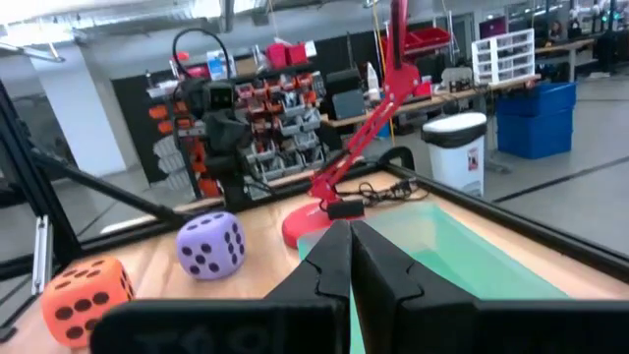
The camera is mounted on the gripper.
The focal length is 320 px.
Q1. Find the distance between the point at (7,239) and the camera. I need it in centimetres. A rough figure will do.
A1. 311

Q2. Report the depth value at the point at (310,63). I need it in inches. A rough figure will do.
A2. 89

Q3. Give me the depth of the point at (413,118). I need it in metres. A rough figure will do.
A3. 3.80

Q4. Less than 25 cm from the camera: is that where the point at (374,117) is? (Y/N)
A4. N

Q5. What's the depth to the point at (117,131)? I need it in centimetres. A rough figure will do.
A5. 468

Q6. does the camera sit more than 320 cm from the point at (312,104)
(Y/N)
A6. N

